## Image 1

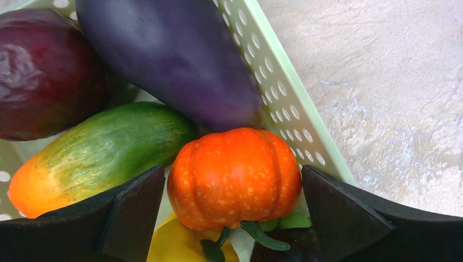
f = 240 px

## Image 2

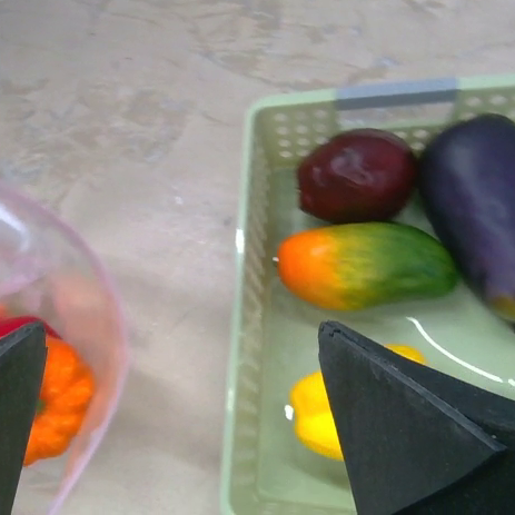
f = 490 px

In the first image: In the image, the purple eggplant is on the left.
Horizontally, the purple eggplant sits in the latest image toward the right.
